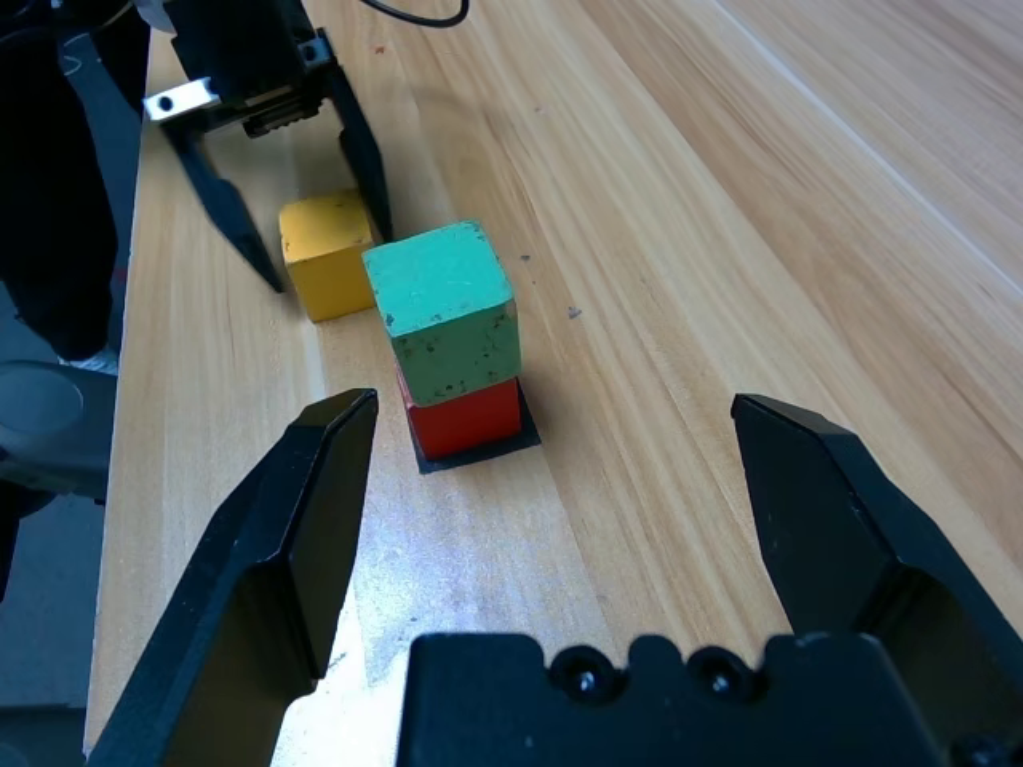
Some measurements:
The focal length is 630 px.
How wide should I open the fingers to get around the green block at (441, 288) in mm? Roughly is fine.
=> 40
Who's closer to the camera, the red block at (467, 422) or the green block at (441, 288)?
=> green block
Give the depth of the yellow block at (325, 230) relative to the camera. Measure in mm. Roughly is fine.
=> 275
